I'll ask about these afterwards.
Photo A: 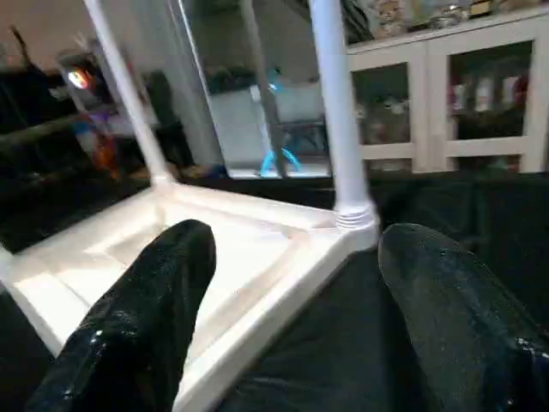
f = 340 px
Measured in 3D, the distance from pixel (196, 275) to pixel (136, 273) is 16 mm.
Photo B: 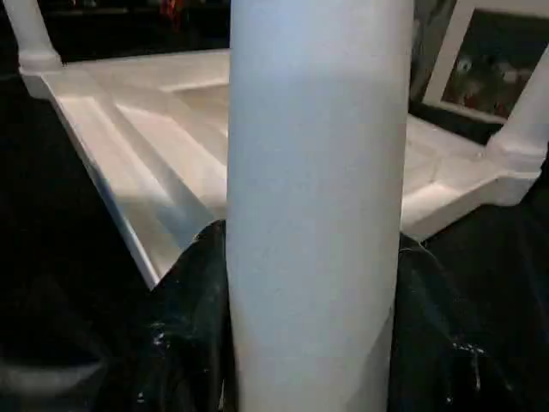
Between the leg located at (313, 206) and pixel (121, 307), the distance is 169 mm.
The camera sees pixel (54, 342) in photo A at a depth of 392 mm.
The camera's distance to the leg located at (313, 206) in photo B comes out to 70 mm.
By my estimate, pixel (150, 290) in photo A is 69 mm from the camera.
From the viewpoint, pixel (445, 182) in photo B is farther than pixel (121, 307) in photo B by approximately 157 mm.
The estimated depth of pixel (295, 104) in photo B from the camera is 69 mm.
